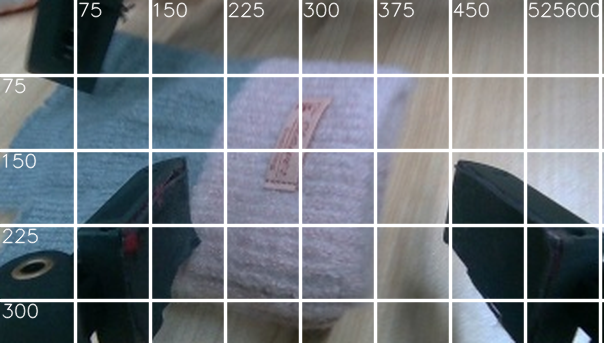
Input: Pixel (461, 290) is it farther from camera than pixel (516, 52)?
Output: Nope
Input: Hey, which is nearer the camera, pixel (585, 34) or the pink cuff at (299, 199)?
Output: The pink cuff at (299, 199)
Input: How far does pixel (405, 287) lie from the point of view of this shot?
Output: 114 mm
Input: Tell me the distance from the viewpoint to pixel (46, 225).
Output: 121 mm
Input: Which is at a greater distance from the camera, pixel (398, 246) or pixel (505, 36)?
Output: Pixel (505, 36)
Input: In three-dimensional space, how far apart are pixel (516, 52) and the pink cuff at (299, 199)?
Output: 117 mm
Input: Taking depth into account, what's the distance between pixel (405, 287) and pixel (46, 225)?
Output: 116 mm
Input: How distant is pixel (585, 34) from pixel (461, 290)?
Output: 126 mm
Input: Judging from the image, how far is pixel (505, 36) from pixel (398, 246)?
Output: 111 mm
